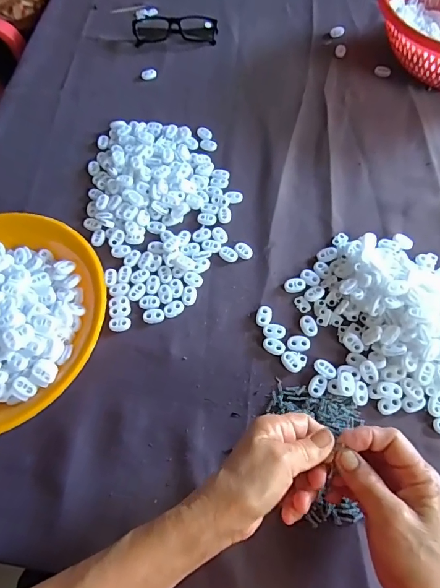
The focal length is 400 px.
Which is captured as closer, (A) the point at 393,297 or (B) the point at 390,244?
(A) the point at 393,297

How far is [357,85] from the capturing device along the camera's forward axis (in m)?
0.58

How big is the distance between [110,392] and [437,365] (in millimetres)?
314

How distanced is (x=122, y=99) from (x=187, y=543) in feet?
1.89

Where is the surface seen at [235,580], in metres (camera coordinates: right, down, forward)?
(0.013, 0.229, 0.319)

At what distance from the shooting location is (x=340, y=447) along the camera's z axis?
29.9 centimetres

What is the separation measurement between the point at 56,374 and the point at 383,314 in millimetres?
324

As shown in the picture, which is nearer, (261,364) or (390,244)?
(261,364)

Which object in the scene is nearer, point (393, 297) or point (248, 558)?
point (248, 558)

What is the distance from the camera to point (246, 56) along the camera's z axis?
0.63 m

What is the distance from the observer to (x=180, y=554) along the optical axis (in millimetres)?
255

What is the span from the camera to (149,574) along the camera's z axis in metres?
0.25

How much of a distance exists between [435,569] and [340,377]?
16.4 cm

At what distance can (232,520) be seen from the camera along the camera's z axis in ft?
0.84

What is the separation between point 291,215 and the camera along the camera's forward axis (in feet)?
1.57

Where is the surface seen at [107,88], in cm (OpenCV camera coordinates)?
(-17.1, -31.3, 60.8)

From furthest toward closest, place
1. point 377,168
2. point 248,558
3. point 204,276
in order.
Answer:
point 377,168 > point 204,276 > point 248,558

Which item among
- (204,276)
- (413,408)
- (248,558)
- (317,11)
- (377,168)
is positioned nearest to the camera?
(248,558)

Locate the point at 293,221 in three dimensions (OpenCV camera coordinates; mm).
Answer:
(88, -86, 474)

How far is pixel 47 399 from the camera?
358 mm

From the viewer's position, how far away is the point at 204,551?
25.9 cm

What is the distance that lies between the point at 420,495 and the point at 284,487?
9.3cm

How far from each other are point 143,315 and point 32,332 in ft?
0.35
